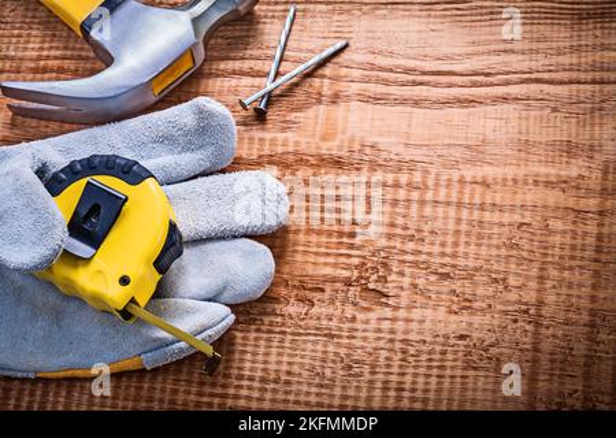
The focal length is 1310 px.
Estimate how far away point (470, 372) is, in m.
0.633
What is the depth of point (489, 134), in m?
0.661
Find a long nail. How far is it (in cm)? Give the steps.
Location: (277, 59)
Opposite edges: (260, 114), (294, 6)
Apparent size = sqrt((294 - 260)^2 + (114 - 6)^2) = 113 px
Physical size: about 5.8 cm
Distance from the camera = focal length * physical size / apparent size = 1310 * 5.8 / 113 = 67.2 cm
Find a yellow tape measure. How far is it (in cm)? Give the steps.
Location: (117, 240)
Opposite edges: (81, 160), (207, 371)
Apparent size = sqrt((207 - 81)^2 + (371 - 160)^2) = 246 px
Physical size: about 11.4 cm
Distance from the camera = focal length * physical size / apparent size = 1310 * 11.4 / 246 = 60.7 cm
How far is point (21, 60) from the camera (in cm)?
69.2
